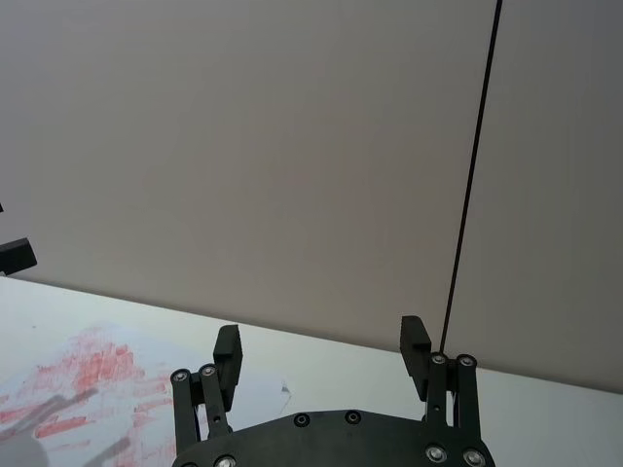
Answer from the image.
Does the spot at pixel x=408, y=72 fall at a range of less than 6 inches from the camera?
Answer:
no
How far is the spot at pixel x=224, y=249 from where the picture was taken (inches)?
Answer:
19.1 inches
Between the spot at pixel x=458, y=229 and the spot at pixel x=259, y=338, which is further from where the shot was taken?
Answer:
the spot at pixel x=259, y=338
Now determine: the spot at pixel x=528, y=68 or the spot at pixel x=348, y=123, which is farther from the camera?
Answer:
the spot at pixel x=348, y=123
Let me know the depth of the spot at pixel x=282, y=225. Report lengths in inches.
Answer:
17.5 inches
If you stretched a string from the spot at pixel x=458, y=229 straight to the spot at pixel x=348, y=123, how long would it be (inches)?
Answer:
5.9 inches
